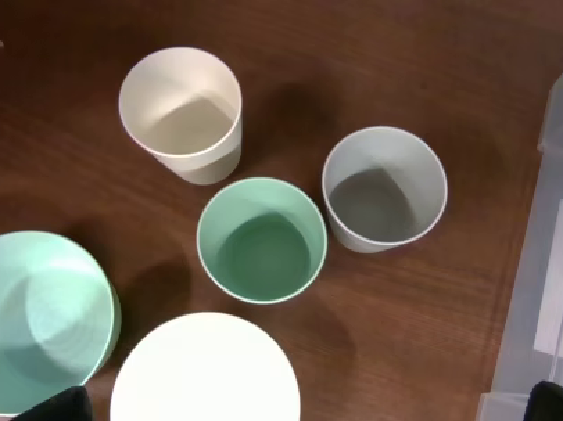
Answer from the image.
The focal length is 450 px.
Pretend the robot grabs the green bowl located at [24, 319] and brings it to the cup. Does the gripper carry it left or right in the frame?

right

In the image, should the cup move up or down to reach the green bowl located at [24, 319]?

down

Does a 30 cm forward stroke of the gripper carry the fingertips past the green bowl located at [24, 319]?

yes

